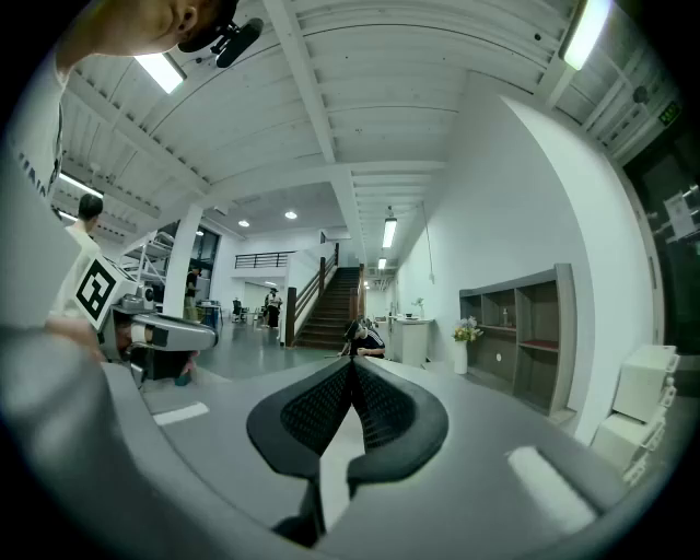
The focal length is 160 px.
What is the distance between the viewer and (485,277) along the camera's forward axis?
3.295 ft

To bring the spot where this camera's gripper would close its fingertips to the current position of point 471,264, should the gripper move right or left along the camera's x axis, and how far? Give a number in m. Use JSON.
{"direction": "right", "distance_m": 0.986}

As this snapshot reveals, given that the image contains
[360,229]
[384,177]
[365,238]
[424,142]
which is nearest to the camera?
[424,142]

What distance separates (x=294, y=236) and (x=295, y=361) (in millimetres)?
3246

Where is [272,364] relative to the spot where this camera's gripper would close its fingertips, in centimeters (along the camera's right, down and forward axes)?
(-116.3, 125.0, 199.7)

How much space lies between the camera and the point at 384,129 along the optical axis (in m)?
1.28

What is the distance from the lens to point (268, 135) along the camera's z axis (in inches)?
50.86

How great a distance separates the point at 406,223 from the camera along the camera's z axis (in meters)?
3.15

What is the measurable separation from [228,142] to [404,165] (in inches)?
78.10

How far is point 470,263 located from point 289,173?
204.4cm

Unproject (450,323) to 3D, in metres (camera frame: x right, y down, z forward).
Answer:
(1.035, 0.504, 1.571)

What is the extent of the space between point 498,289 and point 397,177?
1.86 m

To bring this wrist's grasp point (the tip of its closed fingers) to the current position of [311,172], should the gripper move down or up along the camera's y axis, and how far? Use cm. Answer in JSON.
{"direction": "up", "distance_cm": 121.5}

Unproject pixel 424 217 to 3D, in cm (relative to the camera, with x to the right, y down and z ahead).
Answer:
(111.3, -90.9, 234.5)

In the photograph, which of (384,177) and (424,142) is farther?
(384,177)

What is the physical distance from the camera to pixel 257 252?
4.41 m

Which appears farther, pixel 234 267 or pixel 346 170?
pixel 234 267

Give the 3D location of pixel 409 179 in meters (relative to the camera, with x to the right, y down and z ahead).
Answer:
(0.772, -1.306, 1.990)

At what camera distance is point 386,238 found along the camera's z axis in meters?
3.05

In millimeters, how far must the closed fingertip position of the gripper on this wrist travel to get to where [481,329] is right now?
1223

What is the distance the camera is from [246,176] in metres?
1.71

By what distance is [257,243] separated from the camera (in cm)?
444.5

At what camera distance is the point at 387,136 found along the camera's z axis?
1.35 m

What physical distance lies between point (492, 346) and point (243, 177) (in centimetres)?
306.5

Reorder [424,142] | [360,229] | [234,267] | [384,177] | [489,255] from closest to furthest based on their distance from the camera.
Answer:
[489,255]
[424,142]
[384,177]
[360,229]
[234,267]

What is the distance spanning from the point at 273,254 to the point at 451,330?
444.5 centimetres

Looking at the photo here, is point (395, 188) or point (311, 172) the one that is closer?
point (311, 172)
